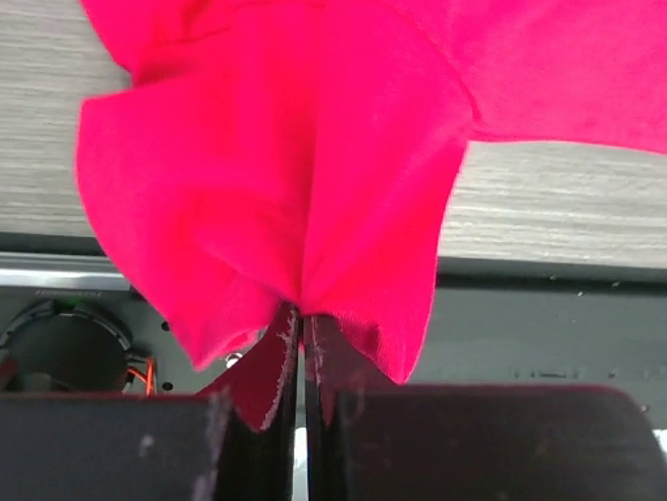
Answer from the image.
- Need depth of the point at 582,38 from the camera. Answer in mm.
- about 242 millimetres
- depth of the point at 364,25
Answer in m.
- about 0.210 metres
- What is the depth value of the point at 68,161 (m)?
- about 0.240 metres
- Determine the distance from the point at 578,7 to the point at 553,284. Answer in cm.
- about 15.3 centimetres
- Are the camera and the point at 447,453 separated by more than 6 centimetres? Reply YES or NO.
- NO
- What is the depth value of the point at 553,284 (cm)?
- about 31.0 centimetres
